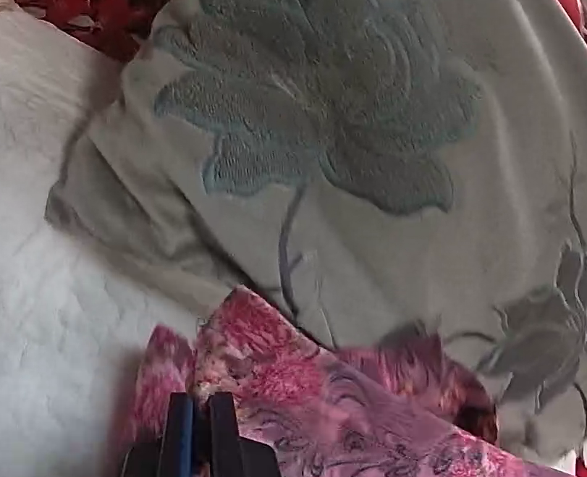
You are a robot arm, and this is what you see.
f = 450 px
### What is the distance between the camera and the surface at (70, 406) (millimeters)?
142

### dist the surface at (308, 212) to the surface at (32, 227) (millimeters)?
129

### Of the surface at (32, 227) and the surface at (252, 287), which lies nearer to the camera?
surface at (32, 227)

### Let me know the depth of the surface at (544, 83). Measure in millimeters.
221

